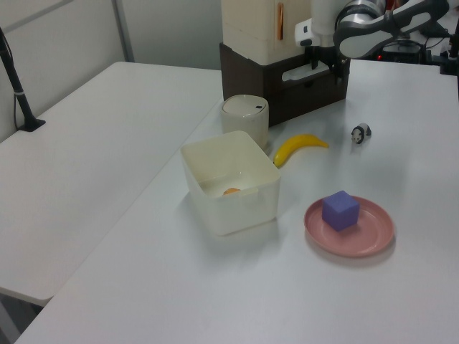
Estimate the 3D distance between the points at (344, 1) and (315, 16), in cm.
8.1
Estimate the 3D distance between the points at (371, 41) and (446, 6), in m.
0.163
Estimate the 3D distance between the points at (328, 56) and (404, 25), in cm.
28.6
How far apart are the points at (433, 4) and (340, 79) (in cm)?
41.5
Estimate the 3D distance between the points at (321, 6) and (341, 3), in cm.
4.8
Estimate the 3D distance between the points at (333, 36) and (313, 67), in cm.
21.3
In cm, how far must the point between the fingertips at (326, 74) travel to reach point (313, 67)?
4.6
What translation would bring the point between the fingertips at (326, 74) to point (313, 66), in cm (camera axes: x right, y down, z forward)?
-3.9, -2.5, 0.5
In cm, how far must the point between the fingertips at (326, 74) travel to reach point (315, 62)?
4.8
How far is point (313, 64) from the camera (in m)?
1.342
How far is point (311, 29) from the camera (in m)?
1.165
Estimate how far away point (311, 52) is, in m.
1.324
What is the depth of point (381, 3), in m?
1.046
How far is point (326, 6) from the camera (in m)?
1.051
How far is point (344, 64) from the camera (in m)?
1.226
